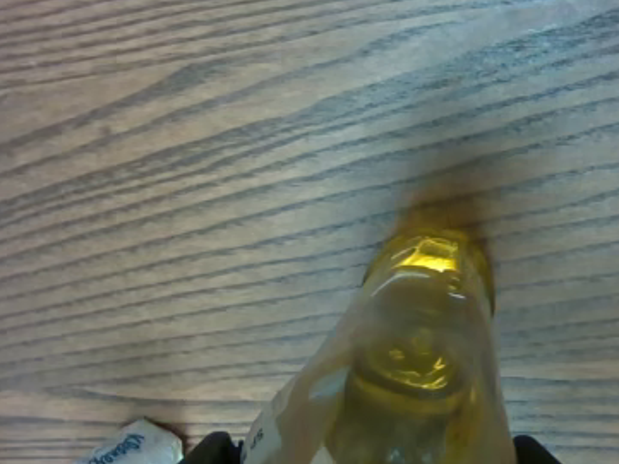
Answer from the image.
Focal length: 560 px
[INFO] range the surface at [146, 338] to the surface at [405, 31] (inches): 6.0
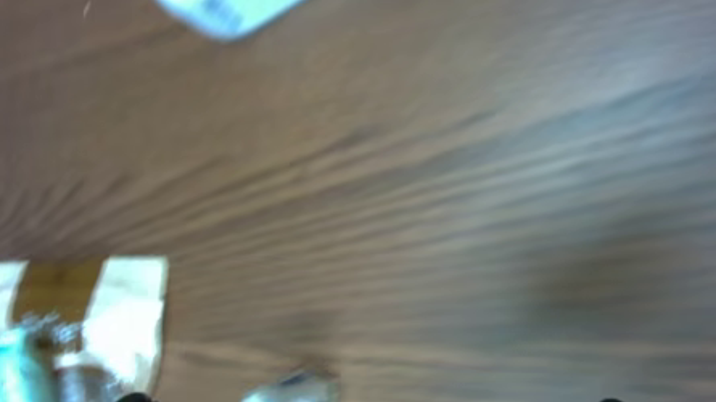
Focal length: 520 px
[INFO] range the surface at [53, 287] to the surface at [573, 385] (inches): 13.3
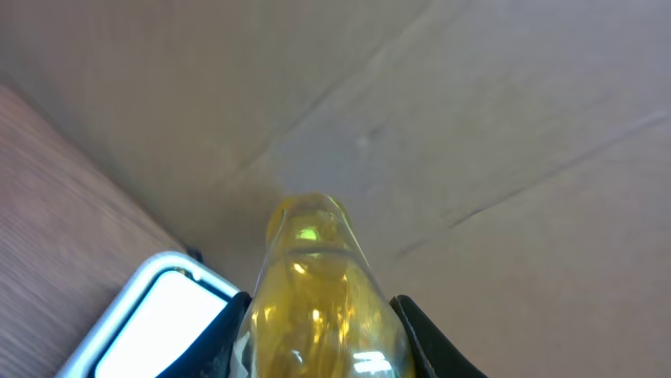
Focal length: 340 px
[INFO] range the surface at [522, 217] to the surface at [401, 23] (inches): 6.5
